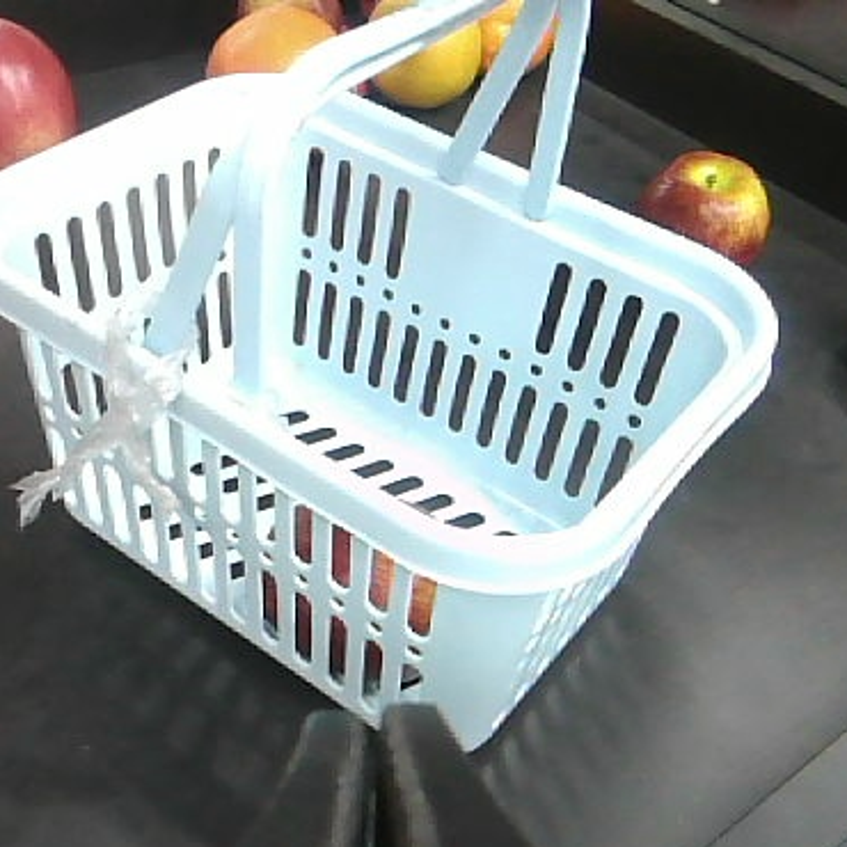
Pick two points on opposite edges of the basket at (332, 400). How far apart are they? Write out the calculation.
Physical size ≈ 24.9 cm
Opposite edges: (107, 539), (632, 217)
Apparent size = sqrt((632 - 107)^2 + (539 - 217)^2) = 616 px
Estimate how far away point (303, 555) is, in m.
0.408
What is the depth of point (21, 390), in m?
0.571
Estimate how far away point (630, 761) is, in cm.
44.7
